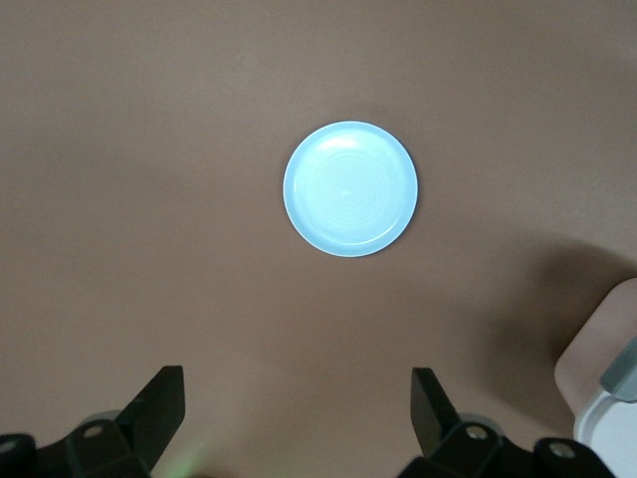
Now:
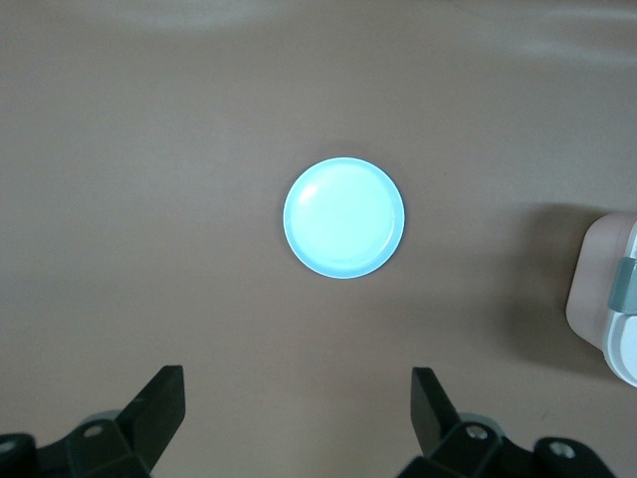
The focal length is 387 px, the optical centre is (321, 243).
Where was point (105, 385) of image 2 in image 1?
[77, 284]
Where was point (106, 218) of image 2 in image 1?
[110, 119]
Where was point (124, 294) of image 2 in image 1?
[113, 202]
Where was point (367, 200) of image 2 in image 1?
[381, 178]
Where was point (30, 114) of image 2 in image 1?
out of view
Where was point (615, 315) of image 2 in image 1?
[604, 393]
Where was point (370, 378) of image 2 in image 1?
[330, 360]
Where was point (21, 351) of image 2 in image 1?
[8, 227]
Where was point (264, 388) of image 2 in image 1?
[224, 335]
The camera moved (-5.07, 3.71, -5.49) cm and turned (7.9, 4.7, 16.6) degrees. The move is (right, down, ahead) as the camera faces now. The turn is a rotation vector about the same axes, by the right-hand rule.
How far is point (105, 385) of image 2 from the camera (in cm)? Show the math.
Same point in image 1: (77, 284)
Lens distortion: small
Without the rotation = (77, 284) rotated by (-7.9, -4.7, -16.6) degrees = (52, 423)
Disparity in x = 52 - 105 = -53 px
Pixels from centre = 52 - 321 = -269 px
Depth = (focal length * move right - pixels from centre * move ahead) / disparity = (387 * (-5.07) - (-269) * (-5.49)) / (-53) = (-1962.09 - 1476.81) / (-53) = -3438.9 / (-53) = 64.9 cm
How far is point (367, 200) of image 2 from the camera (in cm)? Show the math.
Same point in image 1: (381, 178)
Lens distortion: small
Without the rotation = (381, 178) rotated by (-7.9, -4.7, -16.6) degrees = (336, 222)
Disparity in x = 336 - 367 = -31 px
Pixels from centre = 336 - 321 = 15 px
Depth = (focal length * move right - pixels from centre * move ahead) / disparity = (387 * (-5.07) - 15 * (-5.49)) / (-31) = (-1962.09 - (-82.35)) / (-31) = -1879.74 / (-31) = 60.6 cm
